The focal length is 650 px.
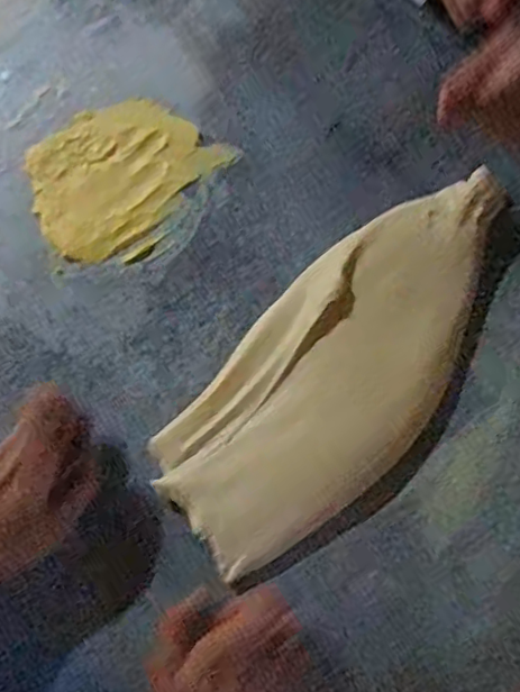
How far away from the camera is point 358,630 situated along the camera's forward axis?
17.79 inches

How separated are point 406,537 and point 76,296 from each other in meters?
0.305

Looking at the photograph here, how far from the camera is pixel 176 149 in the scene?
534mm

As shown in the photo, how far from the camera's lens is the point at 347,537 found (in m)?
0.467

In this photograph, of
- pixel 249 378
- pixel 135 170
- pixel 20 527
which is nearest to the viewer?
pixel 20 527

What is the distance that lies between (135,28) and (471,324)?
1.192 ft

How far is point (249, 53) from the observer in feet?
1.825

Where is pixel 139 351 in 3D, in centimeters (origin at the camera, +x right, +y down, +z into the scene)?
(-9.0, 0.5, 49.1)

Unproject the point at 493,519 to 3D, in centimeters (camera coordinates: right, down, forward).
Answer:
(17.4, 13.0, 48.0)

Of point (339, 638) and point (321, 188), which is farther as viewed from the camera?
point (321, 188)

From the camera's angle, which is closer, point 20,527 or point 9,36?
point 20,527

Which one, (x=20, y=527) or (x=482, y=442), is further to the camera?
(x=482, y=442)

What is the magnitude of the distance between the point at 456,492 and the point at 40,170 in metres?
0.400

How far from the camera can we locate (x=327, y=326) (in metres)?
0.480

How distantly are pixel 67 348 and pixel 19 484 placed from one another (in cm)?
11.7

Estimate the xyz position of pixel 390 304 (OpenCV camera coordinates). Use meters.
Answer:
(0.096, -0.029, 0.488)

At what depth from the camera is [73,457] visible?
42.9 cm

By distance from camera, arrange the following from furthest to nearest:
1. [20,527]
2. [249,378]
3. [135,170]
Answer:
[135,170], [249,378], [20,527]

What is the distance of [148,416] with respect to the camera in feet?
1.564

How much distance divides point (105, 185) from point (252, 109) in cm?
13.3

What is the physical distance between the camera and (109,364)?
486mm

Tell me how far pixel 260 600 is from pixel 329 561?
0.233 ft

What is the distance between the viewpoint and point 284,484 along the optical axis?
457mm
